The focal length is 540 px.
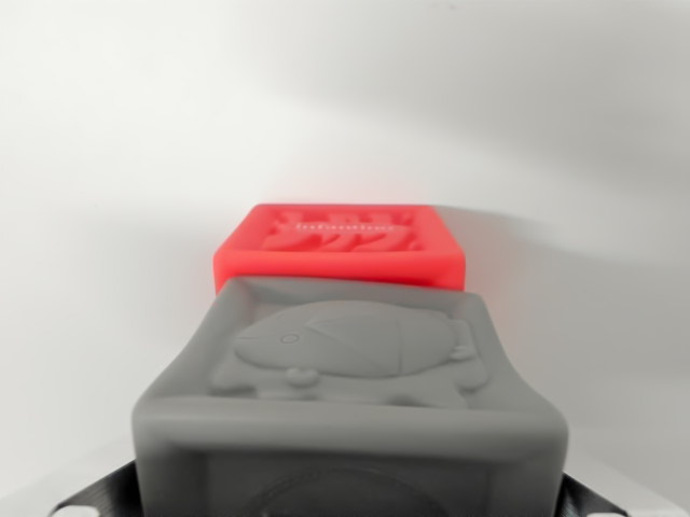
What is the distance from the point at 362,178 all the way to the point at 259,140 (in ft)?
0.10

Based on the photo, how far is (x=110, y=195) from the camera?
0.531 feet

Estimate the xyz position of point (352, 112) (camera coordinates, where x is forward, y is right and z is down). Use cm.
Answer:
(15.5, -0.1, -4.2)

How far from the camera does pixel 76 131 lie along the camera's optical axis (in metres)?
0.16

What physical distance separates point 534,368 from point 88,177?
0.15 m

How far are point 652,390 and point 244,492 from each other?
0.502ft

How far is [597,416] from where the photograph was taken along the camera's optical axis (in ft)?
0.59

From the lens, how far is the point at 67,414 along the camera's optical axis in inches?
7.15

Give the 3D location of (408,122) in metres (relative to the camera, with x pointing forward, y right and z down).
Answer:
(0.156, 0.015, -0.039)

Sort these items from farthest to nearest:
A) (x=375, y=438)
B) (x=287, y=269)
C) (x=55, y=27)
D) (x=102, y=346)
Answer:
(x=102, y=346) > (x=55, y=27) > (x=287, y=269) > (x=375, y=438)

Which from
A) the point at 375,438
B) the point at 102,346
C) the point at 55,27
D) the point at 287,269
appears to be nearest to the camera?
the point at 375,438

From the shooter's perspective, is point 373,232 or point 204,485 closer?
point 204,485

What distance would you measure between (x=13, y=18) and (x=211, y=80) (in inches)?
2.18

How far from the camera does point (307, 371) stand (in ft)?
0.26

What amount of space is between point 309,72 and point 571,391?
0.13m

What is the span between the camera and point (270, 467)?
73 millimetres

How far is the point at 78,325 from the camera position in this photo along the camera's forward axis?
0.567 ft

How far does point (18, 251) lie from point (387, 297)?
126 millimetres

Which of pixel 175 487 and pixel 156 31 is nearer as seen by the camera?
pixel 175 487

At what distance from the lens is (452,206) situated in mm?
162

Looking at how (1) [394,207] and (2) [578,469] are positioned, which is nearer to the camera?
(2) [578,469]

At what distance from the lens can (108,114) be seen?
15.6 cm

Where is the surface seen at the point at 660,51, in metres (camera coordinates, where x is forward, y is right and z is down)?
(0.151, 0.084, -0.057)
